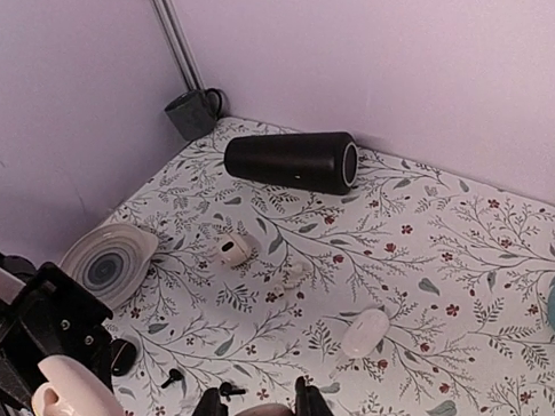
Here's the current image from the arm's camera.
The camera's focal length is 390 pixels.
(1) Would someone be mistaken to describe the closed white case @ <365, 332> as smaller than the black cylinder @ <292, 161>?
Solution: No
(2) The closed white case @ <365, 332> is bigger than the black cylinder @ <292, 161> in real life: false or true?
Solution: False
